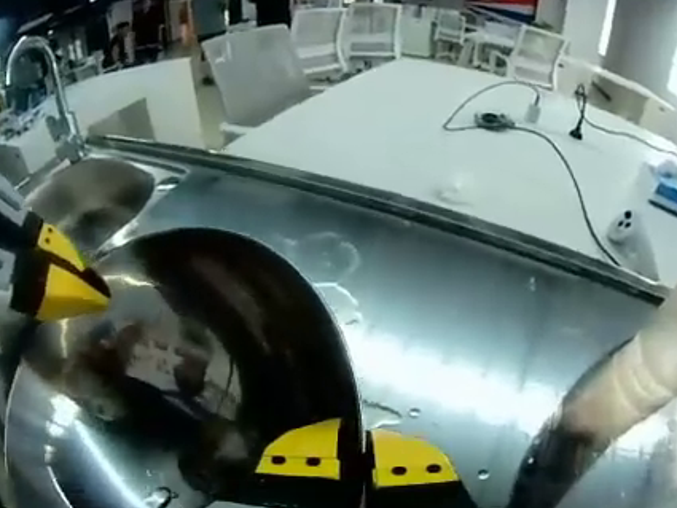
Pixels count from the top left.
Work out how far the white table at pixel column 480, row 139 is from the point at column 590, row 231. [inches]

Approx. 11.9 in

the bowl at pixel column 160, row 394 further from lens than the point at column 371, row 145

No

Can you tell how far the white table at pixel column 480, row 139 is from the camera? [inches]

Approx. 23.7 in

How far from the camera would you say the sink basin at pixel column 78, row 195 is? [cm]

Approx. 43.7 cm

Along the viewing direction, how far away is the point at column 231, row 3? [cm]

Approx. 369.2 cm

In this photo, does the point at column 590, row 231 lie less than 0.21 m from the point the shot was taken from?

No

